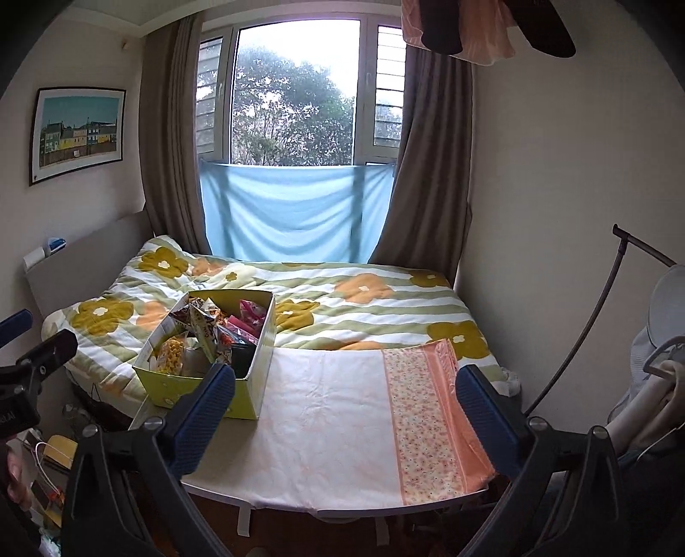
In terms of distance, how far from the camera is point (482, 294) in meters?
1.285

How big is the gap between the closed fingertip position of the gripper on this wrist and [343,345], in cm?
80.9

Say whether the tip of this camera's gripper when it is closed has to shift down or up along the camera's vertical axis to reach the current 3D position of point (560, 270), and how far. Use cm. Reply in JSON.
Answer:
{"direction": "up", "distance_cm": 11.1}

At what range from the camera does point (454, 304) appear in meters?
1.173

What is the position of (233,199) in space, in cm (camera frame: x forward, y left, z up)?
(158.7, 73.0, 62.3)

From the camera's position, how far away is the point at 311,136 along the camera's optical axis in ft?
5.020

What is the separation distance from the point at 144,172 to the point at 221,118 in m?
0.655

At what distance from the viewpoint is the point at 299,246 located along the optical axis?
1738mm

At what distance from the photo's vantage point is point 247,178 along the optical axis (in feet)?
5.036

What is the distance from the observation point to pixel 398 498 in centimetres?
31.7

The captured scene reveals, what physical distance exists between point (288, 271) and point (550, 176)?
134.5 centimetres

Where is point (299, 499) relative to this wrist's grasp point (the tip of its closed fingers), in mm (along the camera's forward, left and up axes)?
(181, 67, -285)

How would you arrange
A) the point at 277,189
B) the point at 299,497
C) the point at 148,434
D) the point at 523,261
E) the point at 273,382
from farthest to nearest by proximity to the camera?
the point at 277,189 → the point at 523,261 → the point at 273,382 → the point at 299,497 → the point at 148,434

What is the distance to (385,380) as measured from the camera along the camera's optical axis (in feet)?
1.861

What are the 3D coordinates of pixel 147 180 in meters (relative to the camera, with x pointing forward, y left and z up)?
(1.313, 1.341, 0.762)

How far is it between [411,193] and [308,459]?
1.415 meters

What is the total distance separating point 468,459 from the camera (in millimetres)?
362

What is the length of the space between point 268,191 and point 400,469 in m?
1.649

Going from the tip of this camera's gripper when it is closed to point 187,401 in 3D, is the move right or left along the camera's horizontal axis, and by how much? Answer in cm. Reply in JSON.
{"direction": "left", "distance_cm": 6.3}

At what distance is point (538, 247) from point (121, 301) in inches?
70.82

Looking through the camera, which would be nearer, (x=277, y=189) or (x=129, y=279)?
(x=129, y=279)

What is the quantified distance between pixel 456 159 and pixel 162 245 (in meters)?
1.831

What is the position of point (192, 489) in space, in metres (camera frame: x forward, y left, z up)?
(0.284, 0.244, -0.320)

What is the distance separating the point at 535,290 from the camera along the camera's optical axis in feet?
2.752

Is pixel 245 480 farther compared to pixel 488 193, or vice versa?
pixel 488 193

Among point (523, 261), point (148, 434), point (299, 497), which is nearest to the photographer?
point (148, 434)

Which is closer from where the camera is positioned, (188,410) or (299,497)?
(188,410)
